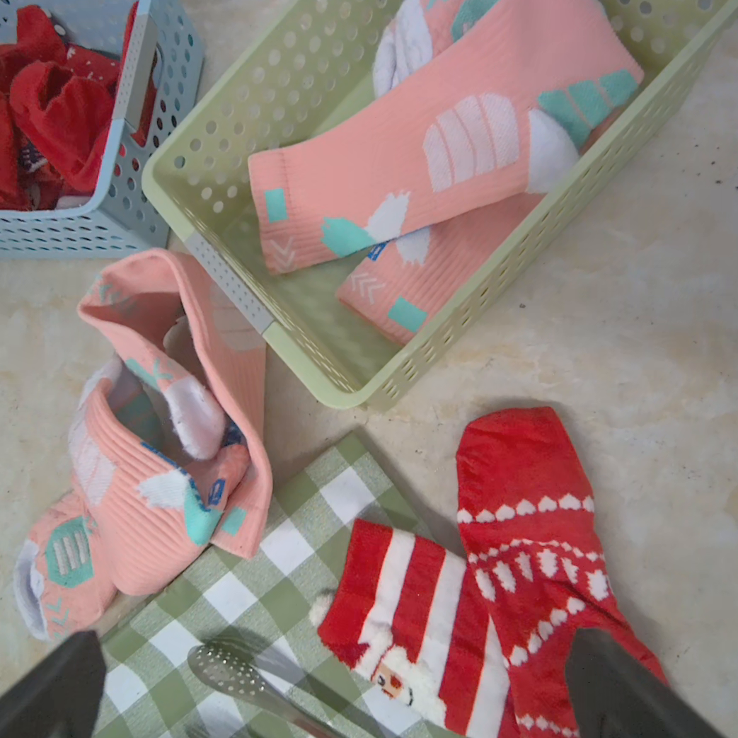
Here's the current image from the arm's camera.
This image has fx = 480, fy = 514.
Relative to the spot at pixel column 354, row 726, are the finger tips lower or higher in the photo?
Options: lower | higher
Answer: higher
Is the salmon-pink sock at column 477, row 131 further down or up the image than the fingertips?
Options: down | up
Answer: up
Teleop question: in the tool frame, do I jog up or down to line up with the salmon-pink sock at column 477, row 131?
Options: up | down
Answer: up
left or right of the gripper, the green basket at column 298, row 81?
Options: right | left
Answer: left
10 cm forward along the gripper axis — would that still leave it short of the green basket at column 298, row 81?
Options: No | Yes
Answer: Yes
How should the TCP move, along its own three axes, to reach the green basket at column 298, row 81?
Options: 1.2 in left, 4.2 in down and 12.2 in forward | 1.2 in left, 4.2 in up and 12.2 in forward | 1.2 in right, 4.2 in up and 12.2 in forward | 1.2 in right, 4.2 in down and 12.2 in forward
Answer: 1.2 in left, 4.2 in up and 12.2 in forward
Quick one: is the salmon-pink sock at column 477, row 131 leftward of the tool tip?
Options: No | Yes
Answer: No
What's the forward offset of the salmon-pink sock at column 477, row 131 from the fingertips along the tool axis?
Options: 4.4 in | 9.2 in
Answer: 9.2 in
